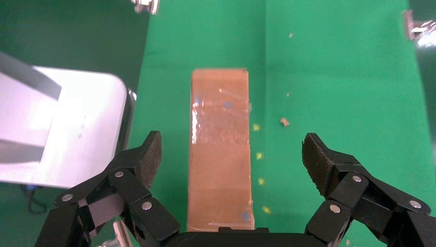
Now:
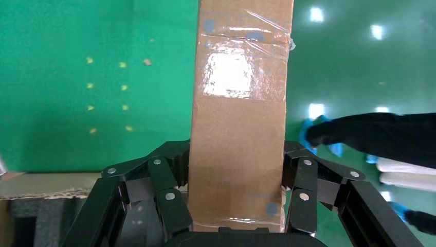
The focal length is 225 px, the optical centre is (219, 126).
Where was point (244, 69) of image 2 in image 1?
moved
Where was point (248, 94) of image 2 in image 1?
moved
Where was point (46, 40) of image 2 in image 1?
[178, 108]
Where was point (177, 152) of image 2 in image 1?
on the gripper
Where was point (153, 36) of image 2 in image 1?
[290, 89]
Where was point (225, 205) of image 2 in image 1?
moved
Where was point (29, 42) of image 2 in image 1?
[163, 111]
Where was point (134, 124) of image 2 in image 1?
[273, 203]
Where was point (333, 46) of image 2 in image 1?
out of view
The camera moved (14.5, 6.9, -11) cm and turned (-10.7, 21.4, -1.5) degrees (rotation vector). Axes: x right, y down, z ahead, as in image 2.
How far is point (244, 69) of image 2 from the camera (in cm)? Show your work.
In image 1: it moved, so can't triangulate
Depth by eye ≈ 11.8 cm
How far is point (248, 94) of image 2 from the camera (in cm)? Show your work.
In image 1: it moved, so can't triangulate
Depth by eye ≈ 11.8 cm
